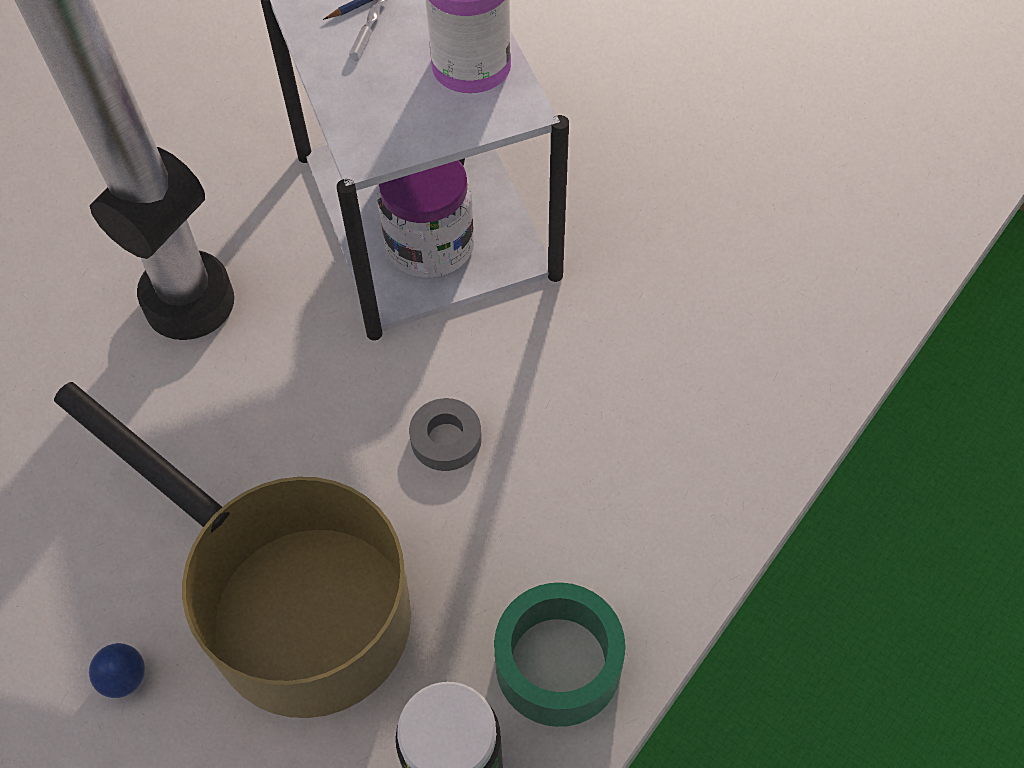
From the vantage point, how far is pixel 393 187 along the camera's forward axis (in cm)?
113.1

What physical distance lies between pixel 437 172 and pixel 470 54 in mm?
156

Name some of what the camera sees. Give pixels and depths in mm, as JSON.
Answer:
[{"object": "pot", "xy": [281, 580], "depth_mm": 1047}]

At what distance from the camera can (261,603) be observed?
3.401 ft

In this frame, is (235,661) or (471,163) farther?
(471,163)

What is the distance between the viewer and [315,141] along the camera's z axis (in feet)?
4.274

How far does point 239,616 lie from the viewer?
3.383ft

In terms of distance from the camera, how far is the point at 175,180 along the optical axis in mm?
1047

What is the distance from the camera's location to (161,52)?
1.372m

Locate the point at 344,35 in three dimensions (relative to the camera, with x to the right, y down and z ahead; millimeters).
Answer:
(-146, -303, 1080)

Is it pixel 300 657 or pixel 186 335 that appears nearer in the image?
pixel 300 657

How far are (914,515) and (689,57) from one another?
0.815 m

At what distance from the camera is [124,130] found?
3.172 feet

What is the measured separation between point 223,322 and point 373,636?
1.147 ft

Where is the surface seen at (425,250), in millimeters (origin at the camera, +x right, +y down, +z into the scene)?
(-80, -124, 1155)

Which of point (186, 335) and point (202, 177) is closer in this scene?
point (186, 335)

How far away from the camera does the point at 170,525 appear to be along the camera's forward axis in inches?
42.46

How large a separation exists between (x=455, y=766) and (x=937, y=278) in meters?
0.687
